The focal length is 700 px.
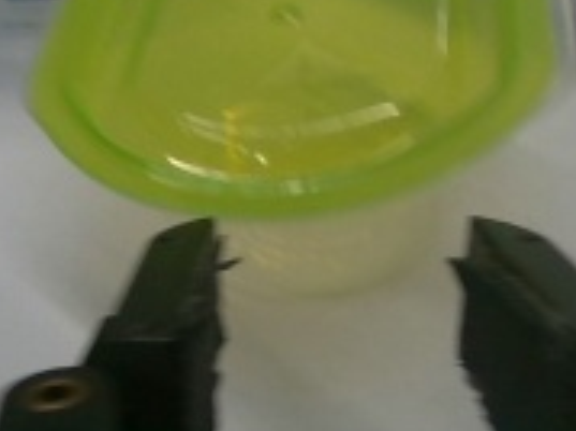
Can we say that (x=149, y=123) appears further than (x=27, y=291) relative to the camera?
No

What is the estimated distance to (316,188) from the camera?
128 millimetres

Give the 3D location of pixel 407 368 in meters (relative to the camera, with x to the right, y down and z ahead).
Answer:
(0.028, 0.036, 0.164)

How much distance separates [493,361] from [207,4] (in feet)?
0.356

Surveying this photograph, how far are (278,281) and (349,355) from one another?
2.7 centimetres

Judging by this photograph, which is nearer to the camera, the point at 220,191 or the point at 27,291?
the point at 220,191

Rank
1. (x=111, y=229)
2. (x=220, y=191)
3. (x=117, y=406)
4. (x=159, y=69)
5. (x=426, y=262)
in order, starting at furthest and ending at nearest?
(x=111, y=229), (x=426, y=262), (x=159, y=69), (x=220, y=191), (x=117, y=406)

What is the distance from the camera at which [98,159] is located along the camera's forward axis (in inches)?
5.25

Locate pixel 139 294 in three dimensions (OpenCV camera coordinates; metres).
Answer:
(-0.018, 0.009, 0.083)

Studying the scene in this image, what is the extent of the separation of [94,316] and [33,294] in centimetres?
2.1

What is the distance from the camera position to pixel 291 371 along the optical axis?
0.167 meters

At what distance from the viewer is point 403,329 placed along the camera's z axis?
0.554ft

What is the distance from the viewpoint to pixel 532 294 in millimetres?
81

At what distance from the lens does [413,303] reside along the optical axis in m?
0.172

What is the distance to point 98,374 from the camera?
72mm

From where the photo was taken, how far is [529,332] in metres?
0.078

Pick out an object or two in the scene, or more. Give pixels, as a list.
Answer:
- lime-green lid (300,43)
